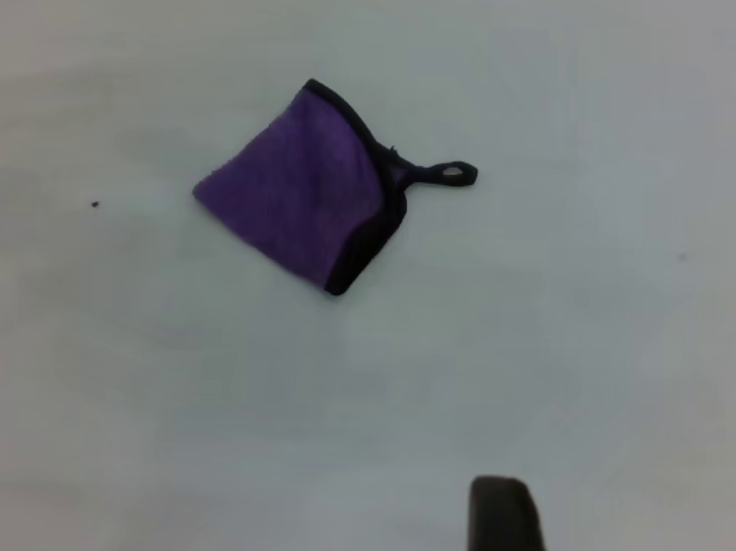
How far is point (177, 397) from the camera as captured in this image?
501mm

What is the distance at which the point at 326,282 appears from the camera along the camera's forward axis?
539 millimetres

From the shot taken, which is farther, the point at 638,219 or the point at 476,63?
the point at 476,63

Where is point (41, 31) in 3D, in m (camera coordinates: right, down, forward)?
(-0.234, -0.175, 0.647)

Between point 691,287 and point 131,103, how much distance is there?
0.39m

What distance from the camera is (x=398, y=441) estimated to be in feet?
1.62

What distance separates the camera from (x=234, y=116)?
0.61 meters

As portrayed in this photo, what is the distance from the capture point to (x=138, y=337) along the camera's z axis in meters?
0.52

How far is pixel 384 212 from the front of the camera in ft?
1.85

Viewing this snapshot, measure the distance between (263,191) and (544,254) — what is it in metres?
0.18

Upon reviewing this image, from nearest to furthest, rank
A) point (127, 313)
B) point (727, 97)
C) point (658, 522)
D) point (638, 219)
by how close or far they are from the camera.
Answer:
1. point (658, 522)
2. point (127, 313)
3. point (638, 219)
4. point (727, 97)

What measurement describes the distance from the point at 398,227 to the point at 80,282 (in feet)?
0.65

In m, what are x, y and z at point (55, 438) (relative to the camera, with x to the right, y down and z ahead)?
(-0.170, 0.089, 0.485)

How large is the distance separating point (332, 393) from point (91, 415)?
0.13m

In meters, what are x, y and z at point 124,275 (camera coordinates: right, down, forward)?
(-0.148, 0.000, 0.543)

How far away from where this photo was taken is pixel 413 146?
60.6 centimetres

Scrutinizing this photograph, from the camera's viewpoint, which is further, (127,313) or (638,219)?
(638,219)

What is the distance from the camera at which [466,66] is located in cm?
64.7

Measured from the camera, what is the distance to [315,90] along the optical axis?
60.7cm

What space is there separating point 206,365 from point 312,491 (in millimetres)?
97

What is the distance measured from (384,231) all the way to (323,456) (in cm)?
14.9

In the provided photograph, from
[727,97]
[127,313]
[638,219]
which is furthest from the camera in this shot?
[727,97]
